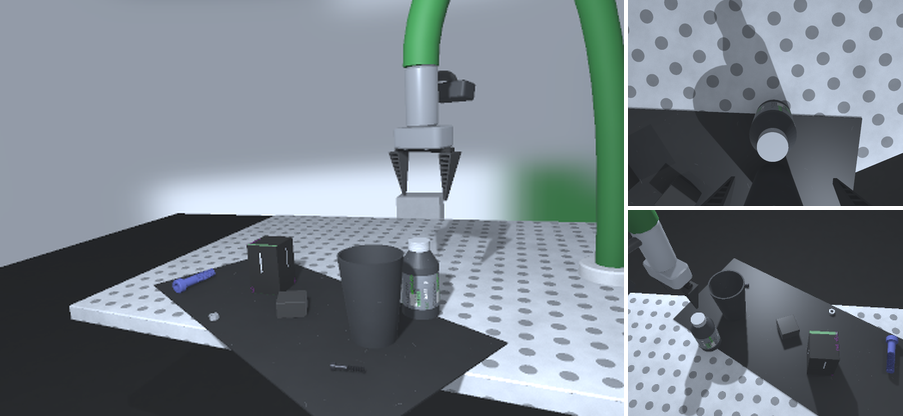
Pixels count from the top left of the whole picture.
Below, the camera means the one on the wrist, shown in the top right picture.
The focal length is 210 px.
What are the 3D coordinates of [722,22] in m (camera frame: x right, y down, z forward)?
(-0.057, -0.108, 0.284)

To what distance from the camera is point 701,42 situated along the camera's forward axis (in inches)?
11.45

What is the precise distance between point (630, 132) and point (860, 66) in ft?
1.14

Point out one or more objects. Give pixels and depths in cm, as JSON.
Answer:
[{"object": "cup", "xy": [773, 187], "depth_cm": 24.1}, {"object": "bottle", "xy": [773, 130], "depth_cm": 20.0}]

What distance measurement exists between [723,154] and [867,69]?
24.3 cm

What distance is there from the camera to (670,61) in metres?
0.30

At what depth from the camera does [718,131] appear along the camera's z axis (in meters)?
0.31

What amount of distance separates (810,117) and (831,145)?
5.5 cm

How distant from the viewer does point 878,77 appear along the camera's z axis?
11.36 inches

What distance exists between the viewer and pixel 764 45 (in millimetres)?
287

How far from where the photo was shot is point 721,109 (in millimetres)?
308

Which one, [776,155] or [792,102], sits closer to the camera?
[776,155]

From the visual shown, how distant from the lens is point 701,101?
307 millimetres

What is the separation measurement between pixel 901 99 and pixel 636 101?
0.38 m

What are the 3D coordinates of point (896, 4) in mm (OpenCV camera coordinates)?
(172, -129, 269)

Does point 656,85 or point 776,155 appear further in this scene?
point 656,85

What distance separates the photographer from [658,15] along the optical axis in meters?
0.29
